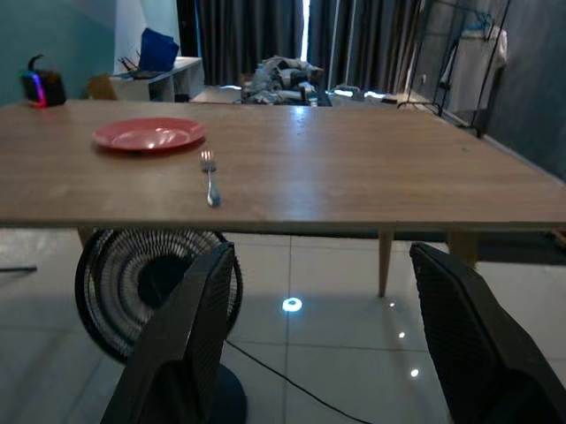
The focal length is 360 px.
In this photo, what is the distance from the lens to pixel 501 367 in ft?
0.222

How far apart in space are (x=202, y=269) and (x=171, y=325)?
0.75 inches

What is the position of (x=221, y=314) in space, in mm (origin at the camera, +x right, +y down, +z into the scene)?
(-16, 28, 96)

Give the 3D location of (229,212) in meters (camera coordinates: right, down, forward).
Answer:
(-0.072, 0.007, 0.497)

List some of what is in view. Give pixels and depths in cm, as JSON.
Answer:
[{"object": "plate", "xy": [149, 134], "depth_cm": 79.2}, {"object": "fork", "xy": [209, 170], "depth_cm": 62.4}]

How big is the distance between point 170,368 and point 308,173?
57.9cm

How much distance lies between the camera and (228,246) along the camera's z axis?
0.393 feet

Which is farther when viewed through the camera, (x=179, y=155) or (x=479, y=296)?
(x=179, y=155)

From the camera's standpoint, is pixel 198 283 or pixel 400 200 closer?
pixel 198 283

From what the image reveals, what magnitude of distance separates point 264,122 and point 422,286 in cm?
89.5

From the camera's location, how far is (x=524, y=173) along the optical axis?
2.160ft

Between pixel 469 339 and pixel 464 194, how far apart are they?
1.850ft

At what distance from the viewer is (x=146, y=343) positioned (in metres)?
0.070

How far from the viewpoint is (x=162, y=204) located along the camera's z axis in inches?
20.20

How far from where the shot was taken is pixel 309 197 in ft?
1.801

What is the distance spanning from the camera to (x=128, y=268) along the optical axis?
2.424 ft

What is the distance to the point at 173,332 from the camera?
0.072m

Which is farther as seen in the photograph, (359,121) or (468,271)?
(359,121)
